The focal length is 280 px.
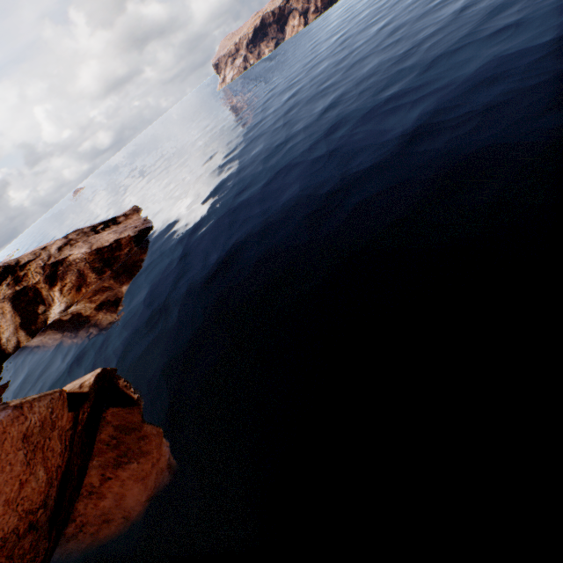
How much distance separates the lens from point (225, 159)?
50.2 m

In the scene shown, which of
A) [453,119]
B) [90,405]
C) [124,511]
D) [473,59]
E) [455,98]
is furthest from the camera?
[473,59]

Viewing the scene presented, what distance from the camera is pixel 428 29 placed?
37469 mm

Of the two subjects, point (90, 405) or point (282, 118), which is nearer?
point (90, 405)

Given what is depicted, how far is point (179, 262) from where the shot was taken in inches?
1253

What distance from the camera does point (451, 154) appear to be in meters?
19.1

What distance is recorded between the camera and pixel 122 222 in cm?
5550

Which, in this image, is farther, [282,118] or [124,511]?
[282,118]

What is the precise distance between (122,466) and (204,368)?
7.15 metres

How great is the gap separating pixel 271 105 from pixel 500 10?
39.7 meters

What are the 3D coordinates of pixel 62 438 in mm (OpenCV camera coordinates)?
(-13020, 9352, 16766)

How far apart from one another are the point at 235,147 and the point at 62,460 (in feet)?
166

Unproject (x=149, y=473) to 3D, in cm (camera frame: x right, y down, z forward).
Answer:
(-721, 1054, 1544)

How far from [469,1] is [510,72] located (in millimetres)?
25645

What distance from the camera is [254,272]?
22594 millimetres

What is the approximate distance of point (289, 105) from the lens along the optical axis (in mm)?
50750

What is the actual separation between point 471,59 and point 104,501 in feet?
145

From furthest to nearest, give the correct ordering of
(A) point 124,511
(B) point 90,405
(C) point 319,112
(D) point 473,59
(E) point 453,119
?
(C) point 319,112 → (D) point 473,59 → (E) point 453,119 → (B) point 90,405 → (A) point 124,511

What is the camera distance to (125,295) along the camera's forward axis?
1345 inches

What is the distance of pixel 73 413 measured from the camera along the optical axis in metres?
17.7

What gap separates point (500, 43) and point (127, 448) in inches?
1720

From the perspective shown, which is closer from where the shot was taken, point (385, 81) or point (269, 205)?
point (269, 205)

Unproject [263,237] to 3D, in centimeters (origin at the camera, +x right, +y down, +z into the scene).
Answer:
(-162, -392, 2536)
